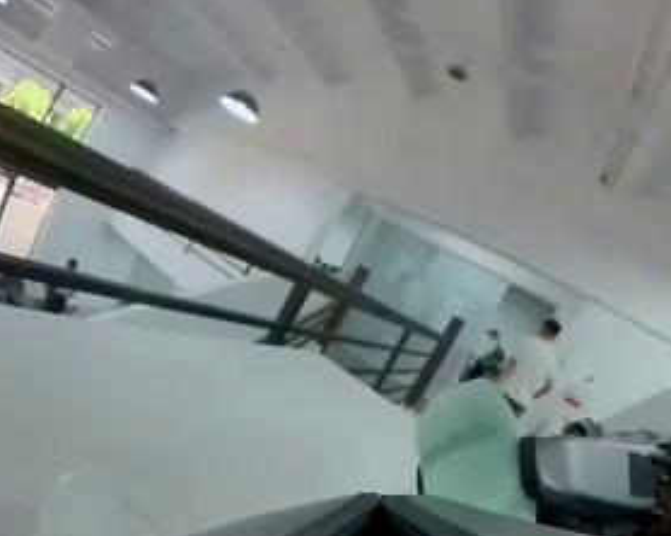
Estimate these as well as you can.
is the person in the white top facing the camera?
no, they're turned away from the camera.
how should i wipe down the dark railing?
run a damp cloth along each bar
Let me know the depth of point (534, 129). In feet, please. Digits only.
13.4
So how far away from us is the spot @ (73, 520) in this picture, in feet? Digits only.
0.8
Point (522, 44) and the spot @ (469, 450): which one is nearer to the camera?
spot @ (469, 450)
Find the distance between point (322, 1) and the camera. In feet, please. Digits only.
13.4
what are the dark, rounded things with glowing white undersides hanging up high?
they're ceiling lamps.
